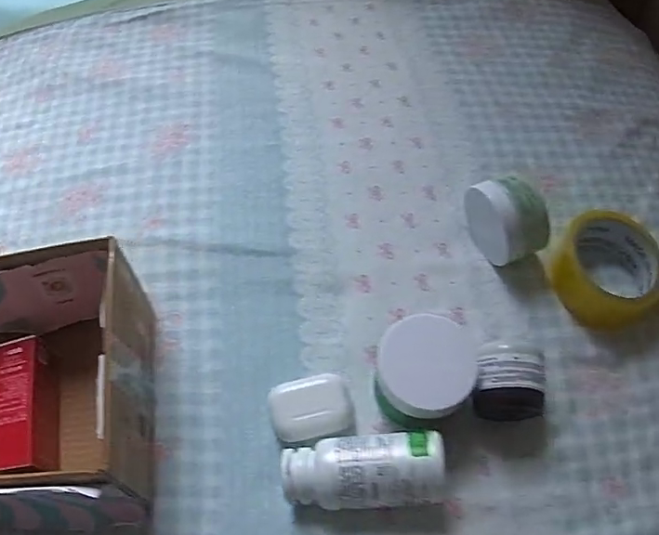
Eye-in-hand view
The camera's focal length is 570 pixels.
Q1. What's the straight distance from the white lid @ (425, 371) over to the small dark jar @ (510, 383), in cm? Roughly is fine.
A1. I'd say 6 cm.

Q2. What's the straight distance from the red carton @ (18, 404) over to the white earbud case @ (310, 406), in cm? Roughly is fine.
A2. I'd say 21 cm.

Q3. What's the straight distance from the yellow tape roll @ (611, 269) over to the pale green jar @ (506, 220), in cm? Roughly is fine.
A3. I'd say 12 cm.

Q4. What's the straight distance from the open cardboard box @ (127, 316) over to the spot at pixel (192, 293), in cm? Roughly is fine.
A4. I'd say 8 cm.

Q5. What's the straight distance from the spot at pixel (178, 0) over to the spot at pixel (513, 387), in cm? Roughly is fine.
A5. I'd say 60 cm.

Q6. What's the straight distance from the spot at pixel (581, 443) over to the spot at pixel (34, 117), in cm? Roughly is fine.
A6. I'd say 61 cm.

